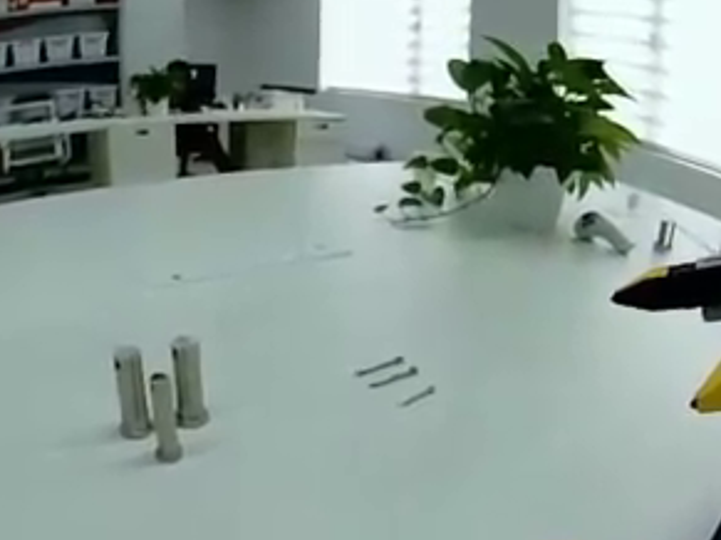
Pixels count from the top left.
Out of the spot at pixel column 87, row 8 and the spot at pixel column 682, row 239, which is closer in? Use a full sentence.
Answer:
Comparing the spot at pixel column 87, row 8 with the spot at pixel column 682, row 239, the nearer to the camera is the spot at pixel column 682, row 239.
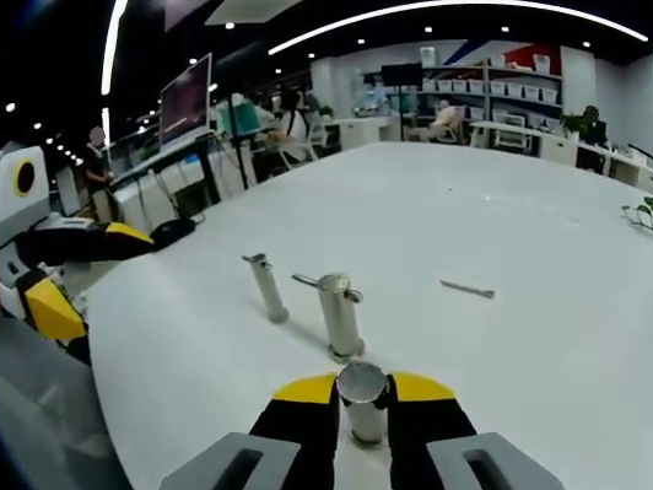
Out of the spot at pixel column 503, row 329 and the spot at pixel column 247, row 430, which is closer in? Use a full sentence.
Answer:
Comparing the spot at pixel column 503, row 329 with the spot at pixel column 247, row 430, the nearer to the camera is the spot at pixel column 247, row 430.
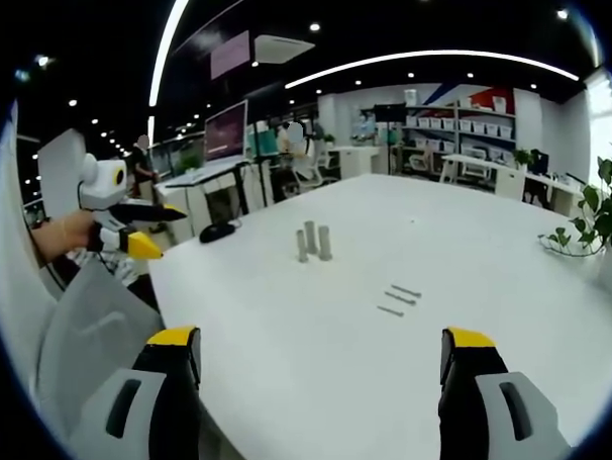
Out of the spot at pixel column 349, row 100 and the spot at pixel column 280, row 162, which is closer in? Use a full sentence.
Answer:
Comparing the spot at pixel column 349, row 100 with the spot at pixel column 280, row 162, the nearer to the camera is the spot at pixel column 280, row 162.
